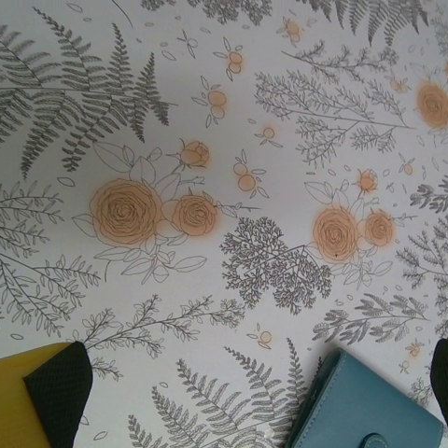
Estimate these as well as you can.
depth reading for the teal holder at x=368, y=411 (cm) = 23.6
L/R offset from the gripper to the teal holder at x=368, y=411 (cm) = right: 7.3
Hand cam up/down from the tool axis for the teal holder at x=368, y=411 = down
